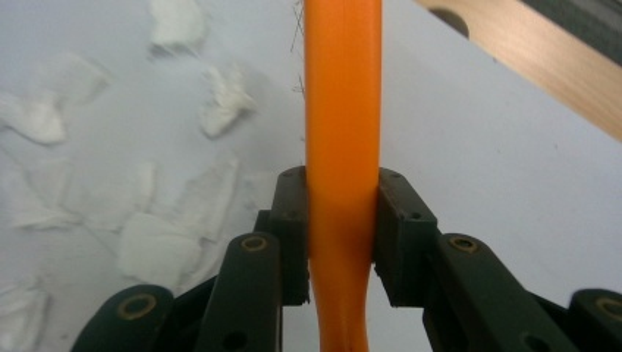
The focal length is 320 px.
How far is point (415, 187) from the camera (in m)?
0.22
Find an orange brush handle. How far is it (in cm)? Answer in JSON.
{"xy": [342, 21], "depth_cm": 8.3}
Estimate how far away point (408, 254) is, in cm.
7.6
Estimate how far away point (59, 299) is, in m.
0.18
